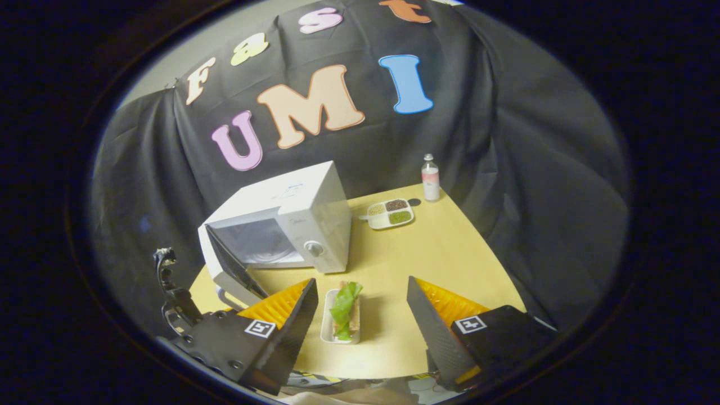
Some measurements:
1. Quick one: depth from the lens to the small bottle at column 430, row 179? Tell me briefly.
Estimated at 57.9 cm.
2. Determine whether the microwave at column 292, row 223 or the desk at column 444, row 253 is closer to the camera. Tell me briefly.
the microwave
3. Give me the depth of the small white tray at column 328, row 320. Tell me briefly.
Depth: 32.6 cm.
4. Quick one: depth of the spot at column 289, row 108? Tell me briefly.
Its depth is about 56.2 cm.
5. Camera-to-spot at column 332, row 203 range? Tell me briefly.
Somewhere near 48.6 cm.
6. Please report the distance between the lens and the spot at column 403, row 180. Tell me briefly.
About 76.1 cm from the camera.
